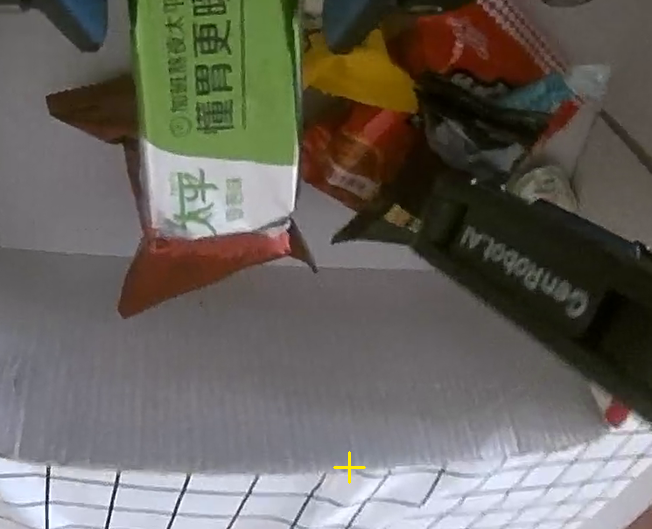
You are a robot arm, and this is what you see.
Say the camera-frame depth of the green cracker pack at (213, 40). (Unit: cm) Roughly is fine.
14 centimeters.
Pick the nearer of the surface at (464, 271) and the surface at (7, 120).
The surface at (464, 271).
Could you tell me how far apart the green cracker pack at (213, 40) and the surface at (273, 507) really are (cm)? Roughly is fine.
40 centimeters.
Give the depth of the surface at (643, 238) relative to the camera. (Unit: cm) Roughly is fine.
26 centimeters.
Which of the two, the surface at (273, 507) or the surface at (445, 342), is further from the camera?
The surface at (273, 507).
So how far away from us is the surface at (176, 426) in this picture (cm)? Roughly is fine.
23 centimeters.
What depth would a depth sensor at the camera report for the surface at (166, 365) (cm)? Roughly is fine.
24 centimeters.
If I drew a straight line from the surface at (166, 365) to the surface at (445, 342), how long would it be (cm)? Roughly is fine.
12 centimeters.
